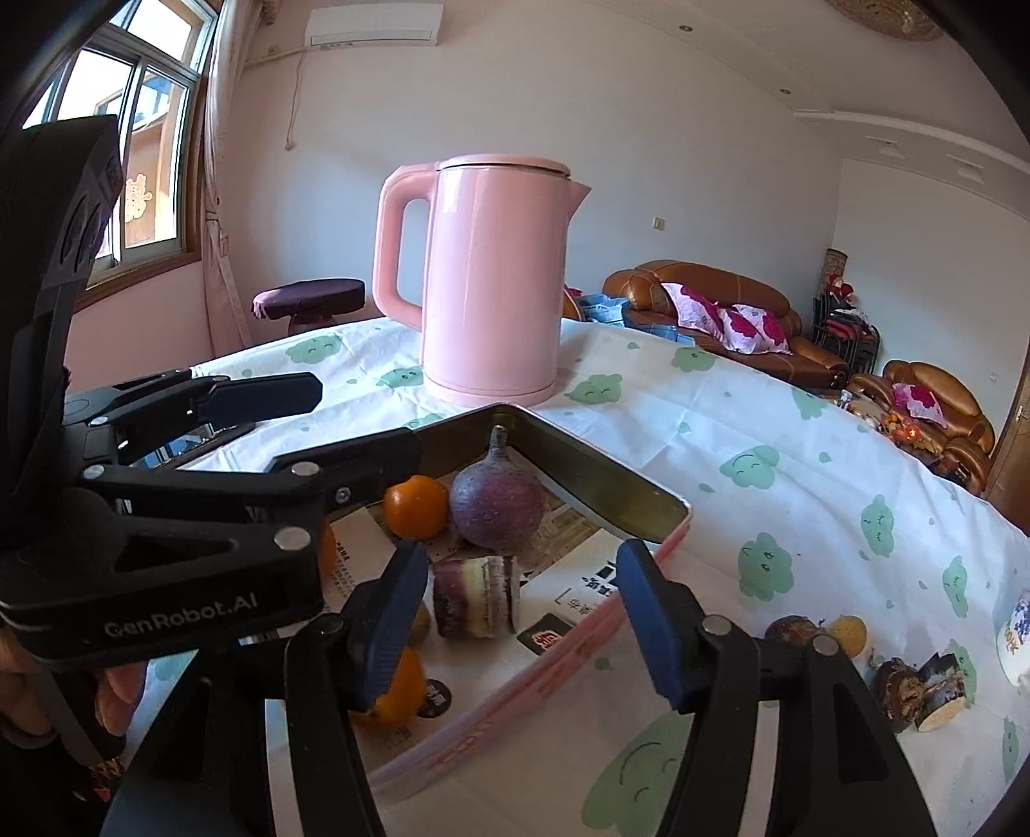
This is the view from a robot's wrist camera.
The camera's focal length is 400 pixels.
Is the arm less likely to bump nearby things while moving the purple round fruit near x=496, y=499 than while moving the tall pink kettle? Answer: yes
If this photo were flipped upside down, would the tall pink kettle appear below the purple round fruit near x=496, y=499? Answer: yes
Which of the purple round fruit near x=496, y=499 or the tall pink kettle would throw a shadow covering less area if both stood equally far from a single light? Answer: the purple round fruit
